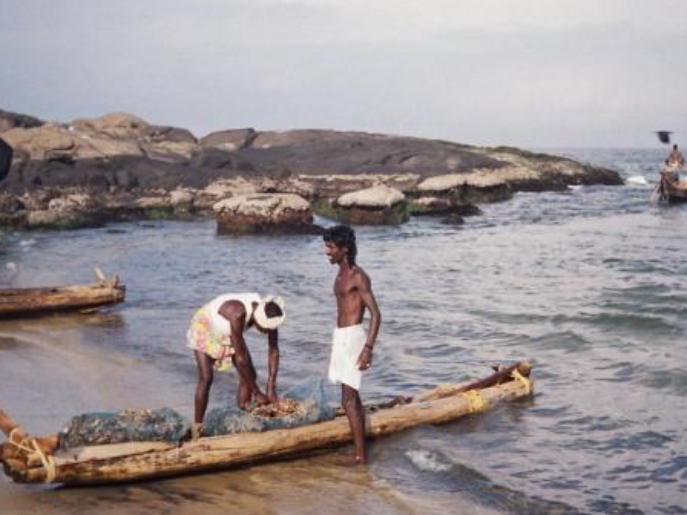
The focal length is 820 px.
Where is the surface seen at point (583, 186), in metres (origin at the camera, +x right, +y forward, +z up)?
(16.28, 55.41, 4.83)

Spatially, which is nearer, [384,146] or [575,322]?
[575,322]

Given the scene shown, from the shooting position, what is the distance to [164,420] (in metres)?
6.39

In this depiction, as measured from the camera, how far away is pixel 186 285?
1808cm

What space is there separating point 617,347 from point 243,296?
7307 millimetres

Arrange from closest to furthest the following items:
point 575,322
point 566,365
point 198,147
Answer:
point 566,365 → point 575,322 → point 198,147

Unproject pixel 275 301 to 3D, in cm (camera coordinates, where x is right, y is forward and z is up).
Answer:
(-56, 680, -36)

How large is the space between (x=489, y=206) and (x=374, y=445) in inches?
1318

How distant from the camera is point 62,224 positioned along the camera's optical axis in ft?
93.8

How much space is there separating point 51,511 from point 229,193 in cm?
3208

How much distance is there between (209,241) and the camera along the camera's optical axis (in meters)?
26.3

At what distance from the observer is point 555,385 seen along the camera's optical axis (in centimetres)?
1002

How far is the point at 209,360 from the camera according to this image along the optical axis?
703 cm

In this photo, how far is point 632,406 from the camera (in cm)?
908

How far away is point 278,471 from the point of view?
6737mm

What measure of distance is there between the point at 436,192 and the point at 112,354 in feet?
92.6

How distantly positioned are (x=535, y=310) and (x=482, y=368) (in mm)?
4251

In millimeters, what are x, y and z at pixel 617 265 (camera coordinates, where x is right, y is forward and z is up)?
(6922, 20565, -212)

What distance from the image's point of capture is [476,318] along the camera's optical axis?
14532 millimetres

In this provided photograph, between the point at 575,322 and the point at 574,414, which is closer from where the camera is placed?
the point at 574,414

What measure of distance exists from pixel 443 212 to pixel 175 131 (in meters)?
27.5

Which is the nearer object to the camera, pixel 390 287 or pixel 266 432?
pixel 266 432

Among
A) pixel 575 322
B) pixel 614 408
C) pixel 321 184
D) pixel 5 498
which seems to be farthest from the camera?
pixel 321 184
